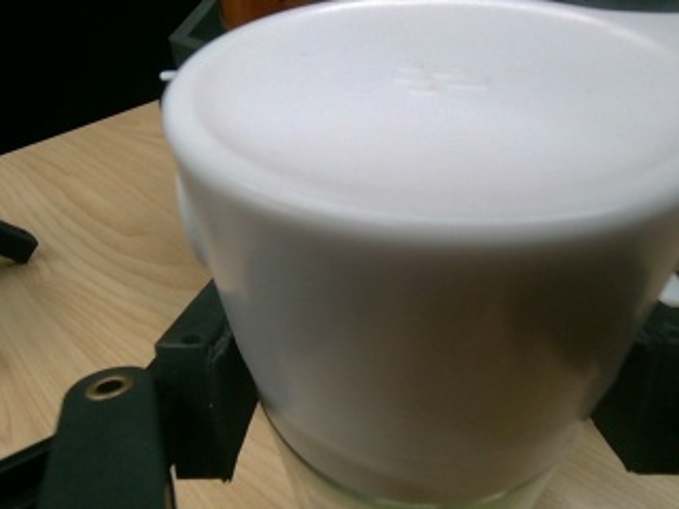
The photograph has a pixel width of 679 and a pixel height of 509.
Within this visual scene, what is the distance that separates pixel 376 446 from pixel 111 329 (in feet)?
0.708

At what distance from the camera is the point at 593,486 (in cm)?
17.2

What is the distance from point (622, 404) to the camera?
7.2 centimetres

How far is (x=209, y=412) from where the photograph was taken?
0.232ft

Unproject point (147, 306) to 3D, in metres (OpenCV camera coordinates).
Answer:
(-0.102, 0.028, 0.253)

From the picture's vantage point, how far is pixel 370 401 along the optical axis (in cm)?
5.6

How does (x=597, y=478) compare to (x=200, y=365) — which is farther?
(x=597, y=478)

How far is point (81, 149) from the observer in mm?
392

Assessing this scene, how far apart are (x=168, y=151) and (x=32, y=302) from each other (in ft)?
0.555

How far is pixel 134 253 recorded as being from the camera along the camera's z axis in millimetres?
288

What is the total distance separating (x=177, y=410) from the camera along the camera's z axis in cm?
7.1

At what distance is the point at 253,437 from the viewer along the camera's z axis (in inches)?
7.59

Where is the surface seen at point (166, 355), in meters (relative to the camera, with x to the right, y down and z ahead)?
(-0.026, 0.015, 0.070)

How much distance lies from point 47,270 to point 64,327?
0.054m

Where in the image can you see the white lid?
(450, 136)

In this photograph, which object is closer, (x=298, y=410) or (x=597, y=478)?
(x=298, y=410)

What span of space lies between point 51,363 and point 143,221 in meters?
0.114

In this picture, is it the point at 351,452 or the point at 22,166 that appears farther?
the point at 22,166
